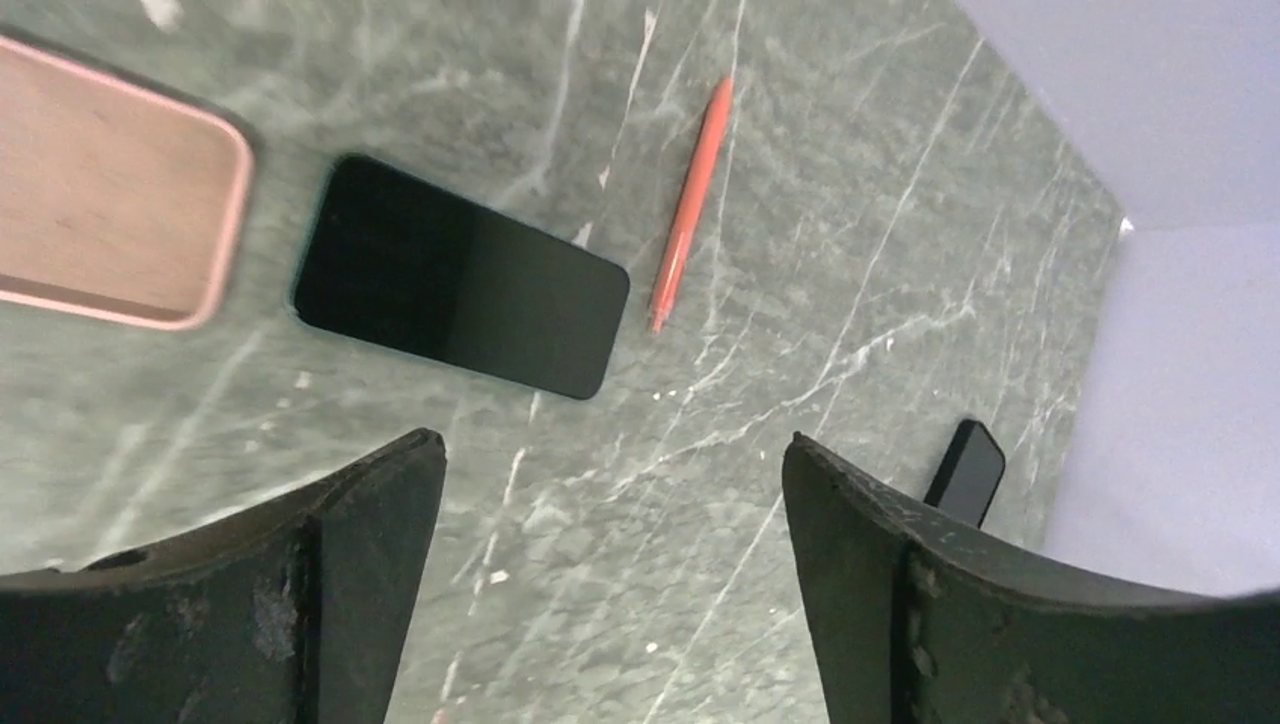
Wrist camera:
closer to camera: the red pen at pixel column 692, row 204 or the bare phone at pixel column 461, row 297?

the bare phone

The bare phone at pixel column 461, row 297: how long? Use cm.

14.2 cm

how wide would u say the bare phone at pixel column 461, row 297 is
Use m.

0.069 m

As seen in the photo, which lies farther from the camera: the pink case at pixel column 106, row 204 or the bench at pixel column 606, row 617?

the bench

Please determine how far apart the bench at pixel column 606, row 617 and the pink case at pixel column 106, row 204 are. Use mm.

283 mm

